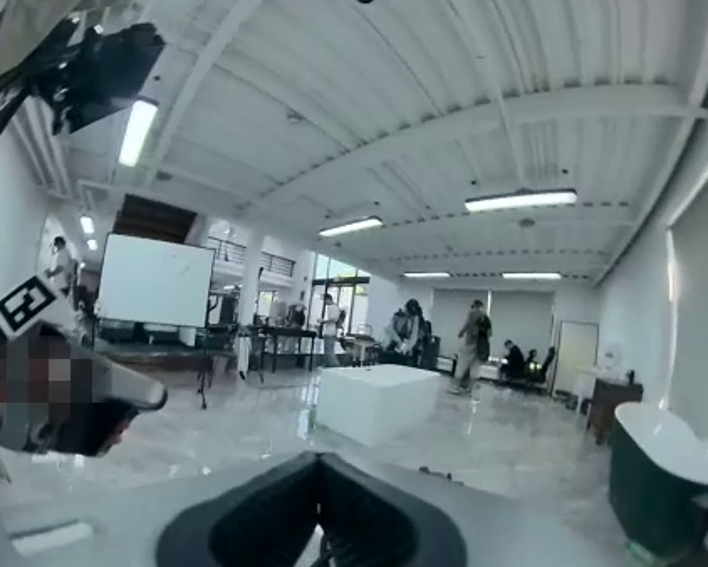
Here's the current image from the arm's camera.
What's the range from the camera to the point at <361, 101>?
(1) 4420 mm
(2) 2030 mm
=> (2) 2030 mm
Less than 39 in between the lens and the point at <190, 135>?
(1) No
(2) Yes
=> (1) No
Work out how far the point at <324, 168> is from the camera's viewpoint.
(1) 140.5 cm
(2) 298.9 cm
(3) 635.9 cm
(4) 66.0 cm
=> (2) 298.9 cm
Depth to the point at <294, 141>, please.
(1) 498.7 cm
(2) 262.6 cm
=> (2) 262.6 cm
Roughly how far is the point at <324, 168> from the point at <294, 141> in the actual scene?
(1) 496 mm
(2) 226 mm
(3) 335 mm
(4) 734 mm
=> (1) 496 mm
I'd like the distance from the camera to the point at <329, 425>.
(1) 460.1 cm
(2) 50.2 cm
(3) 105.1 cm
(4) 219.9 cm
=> (4) 219.9 cm
